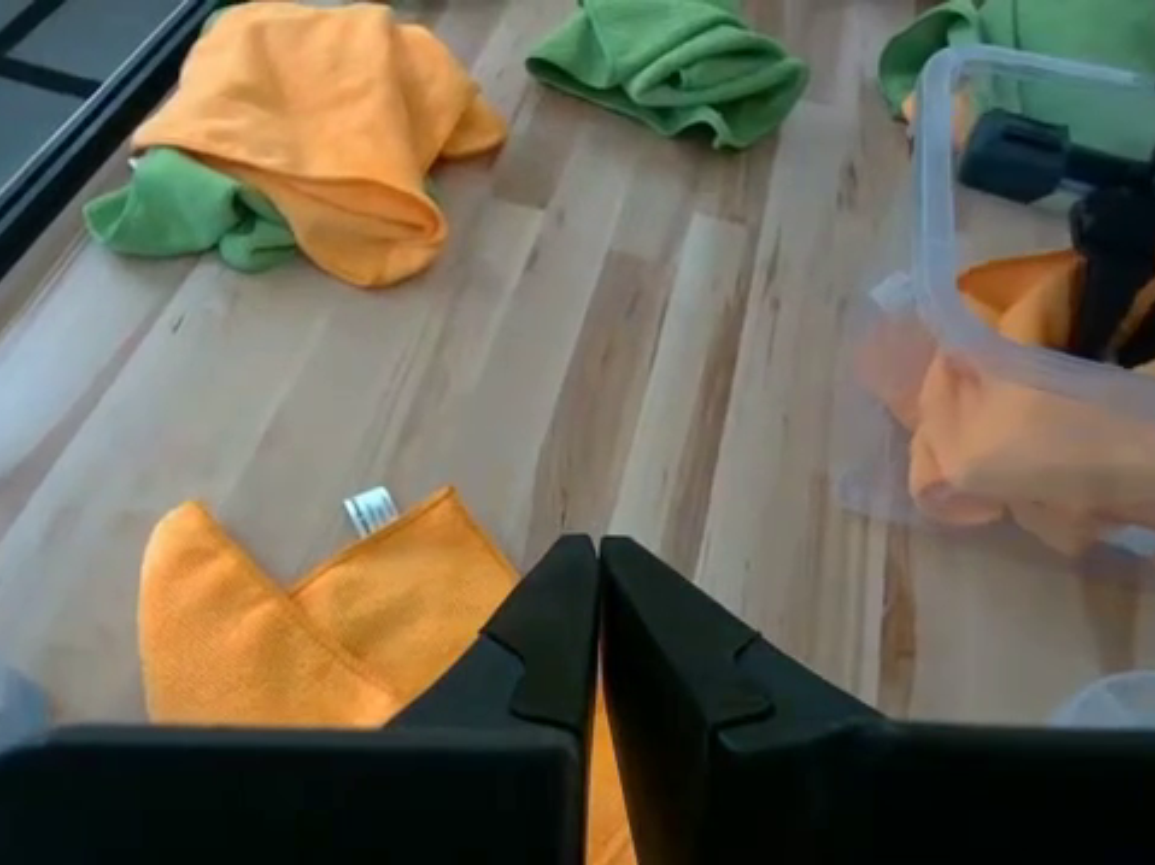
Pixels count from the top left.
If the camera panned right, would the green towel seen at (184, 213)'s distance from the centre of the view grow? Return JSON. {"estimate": "yes"}
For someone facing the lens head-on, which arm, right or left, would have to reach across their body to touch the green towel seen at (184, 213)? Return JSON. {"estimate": "left"}
